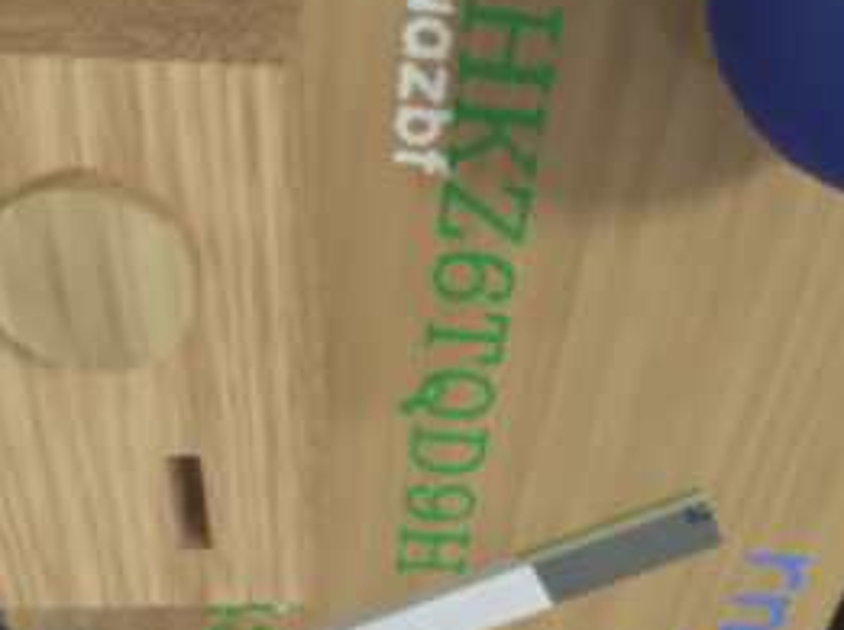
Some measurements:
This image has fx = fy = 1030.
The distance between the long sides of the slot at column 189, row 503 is 0.5 cm.
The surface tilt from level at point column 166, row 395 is 0 degrees.
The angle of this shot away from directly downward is 30 degrees.
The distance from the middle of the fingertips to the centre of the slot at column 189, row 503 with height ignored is 3.5 cm.
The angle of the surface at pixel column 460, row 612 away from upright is 89 degrees.
